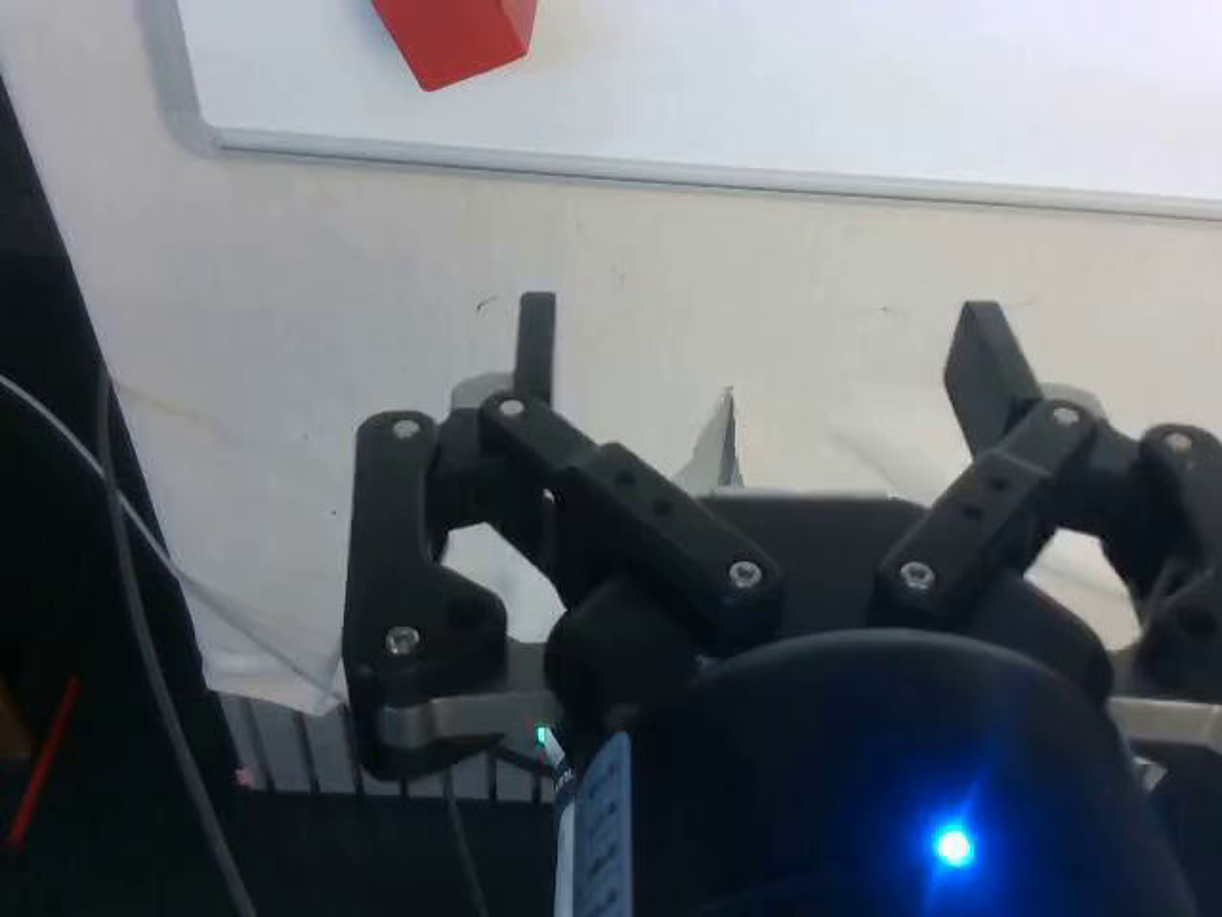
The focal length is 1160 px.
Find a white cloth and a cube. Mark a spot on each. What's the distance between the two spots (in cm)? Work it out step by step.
White cloth: at (346, 383), depth ≈ 70.2 cm
Cube: at (461, 39), depth ≈ 47.9 cm
Difference across the image ≈ 15.7 cm
Depth difference = 70.2 − 47.9 = 22.3 cm
Distance = √(difference across the image² + depth difference²) = √(15.7² + 22.3²) = 27.3 cm
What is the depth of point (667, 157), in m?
0.580
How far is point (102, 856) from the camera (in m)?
1.063
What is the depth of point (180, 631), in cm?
116.6
